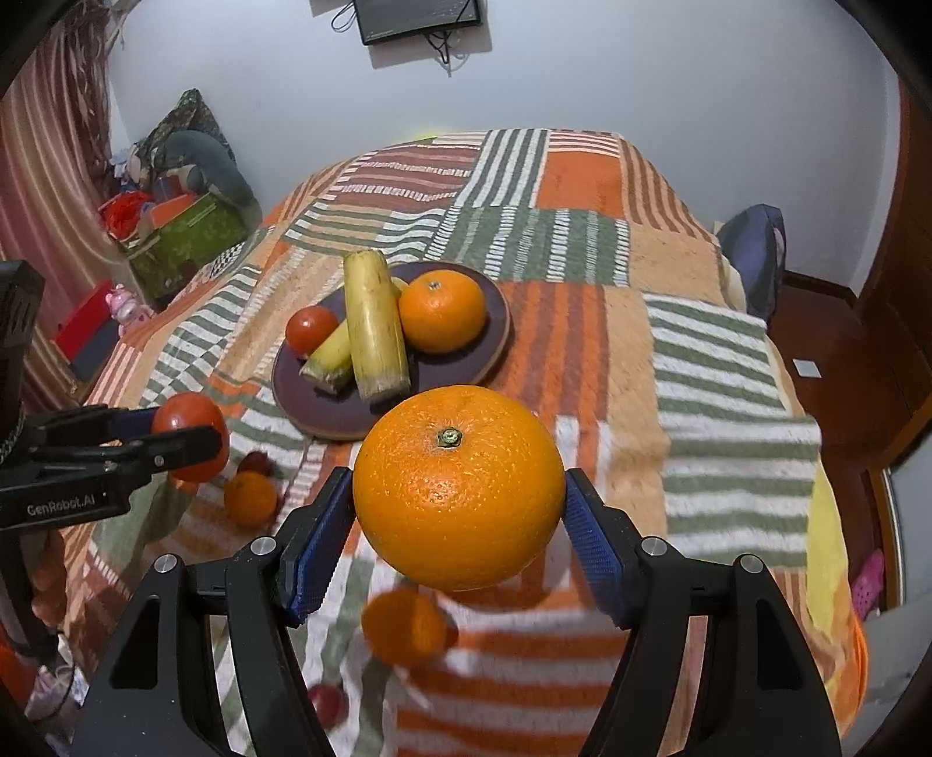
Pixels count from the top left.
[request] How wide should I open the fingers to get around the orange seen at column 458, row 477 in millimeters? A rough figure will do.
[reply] 59 mm
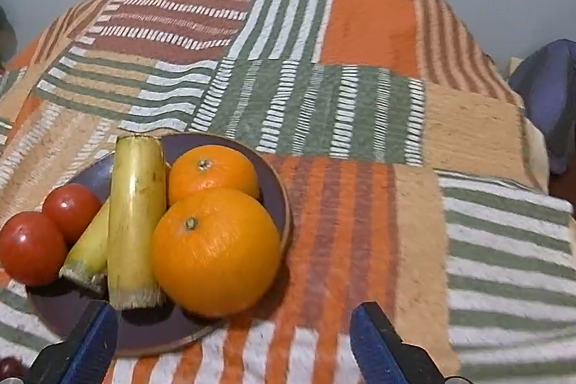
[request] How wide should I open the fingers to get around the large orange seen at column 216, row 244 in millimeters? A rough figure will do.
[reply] 64 mm
